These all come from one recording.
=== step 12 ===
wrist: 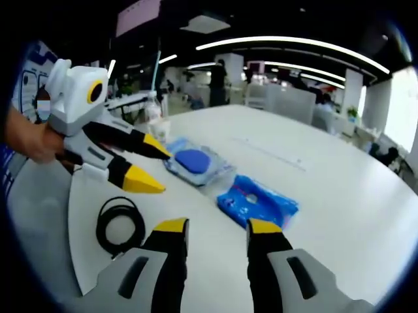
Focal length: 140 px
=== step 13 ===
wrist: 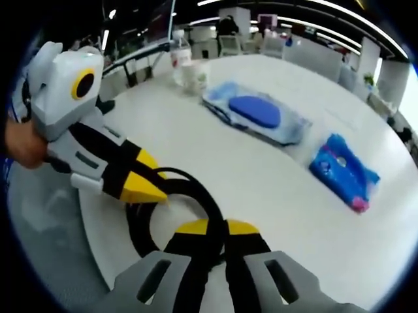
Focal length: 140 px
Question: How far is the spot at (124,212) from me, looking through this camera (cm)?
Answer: 14.1cm

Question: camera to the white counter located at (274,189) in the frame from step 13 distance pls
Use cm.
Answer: 15.4cm

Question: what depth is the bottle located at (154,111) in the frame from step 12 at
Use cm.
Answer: 44.6cm

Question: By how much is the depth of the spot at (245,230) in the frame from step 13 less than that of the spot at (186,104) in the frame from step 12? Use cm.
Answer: 409.8cm

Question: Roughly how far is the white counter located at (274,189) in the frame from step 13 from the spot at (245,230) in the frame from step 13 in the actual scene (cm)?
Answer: 8.8cm

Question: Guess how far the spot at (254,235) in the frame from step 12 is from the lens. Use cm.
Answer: 7.4cm

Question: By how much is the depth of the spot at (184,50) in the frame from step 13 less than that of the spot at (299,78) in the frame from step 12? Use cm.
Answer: 202.3cm

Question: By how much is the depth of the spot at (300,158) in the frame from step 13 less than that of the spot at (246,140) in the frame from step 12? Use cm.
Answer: 31.0cm

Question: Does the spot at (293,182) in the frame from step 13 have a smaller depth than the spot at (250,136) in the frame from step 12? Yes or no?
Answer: yes

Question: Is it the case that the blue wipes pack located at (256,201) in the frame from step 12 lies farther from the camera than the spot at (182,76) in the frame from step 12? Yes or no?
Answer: no

